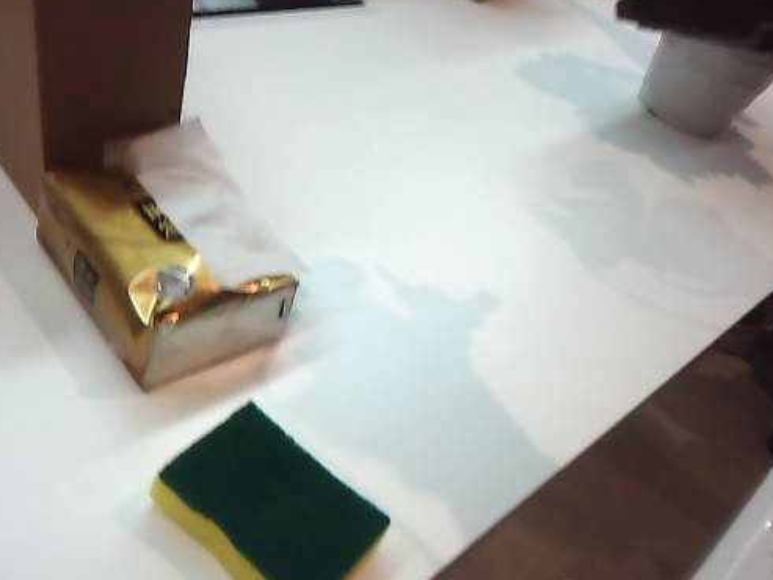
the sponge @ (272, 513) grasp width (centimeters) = 6.9
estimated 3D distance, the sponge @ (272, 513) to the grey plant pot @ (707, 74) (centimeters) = 77.4
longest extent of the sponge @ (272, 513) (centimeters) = 10.1
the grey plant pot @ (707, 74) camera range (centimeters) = 83.8
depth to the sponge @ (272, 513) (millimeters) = 351
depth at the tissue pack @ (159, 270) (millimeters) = 392
